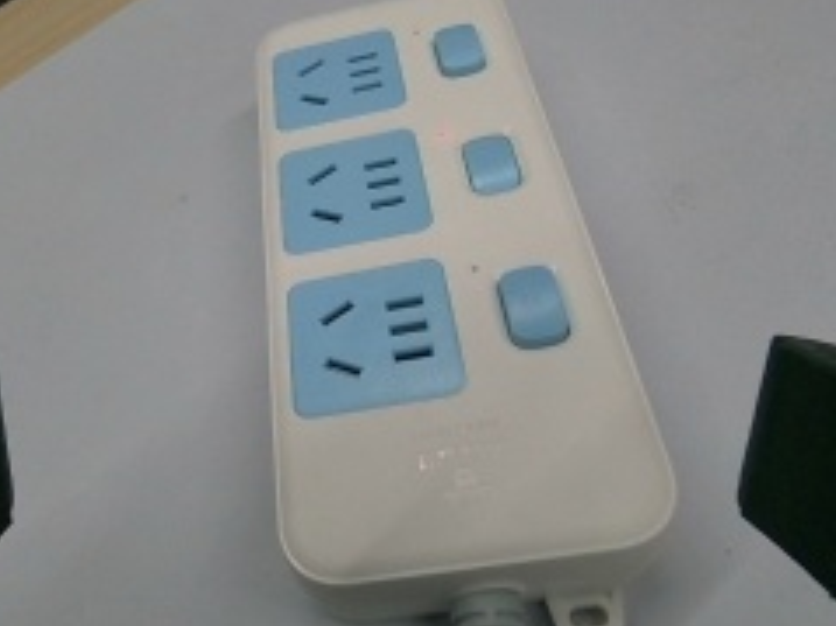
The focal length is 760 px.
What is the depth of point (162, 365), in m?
0.201
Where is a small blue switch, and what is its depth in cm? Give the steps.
Pixel: (533, 302)
Endpoints: (506, 315), (560, 299)
Size in the image = √((560 − 506)² + (315 − 299)²) = 56 px
Real size ≈ 1.1 cm
Distance from the camera = focal length × real size ÷ size in the image = 760 × 1.1 ÷ 56 = 14.9 cm
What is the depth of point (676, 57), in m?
0.222
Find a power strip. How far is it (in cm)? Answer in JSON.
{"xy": [473, 477], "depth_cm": 13.7}
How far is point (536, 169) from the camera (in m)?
0.173
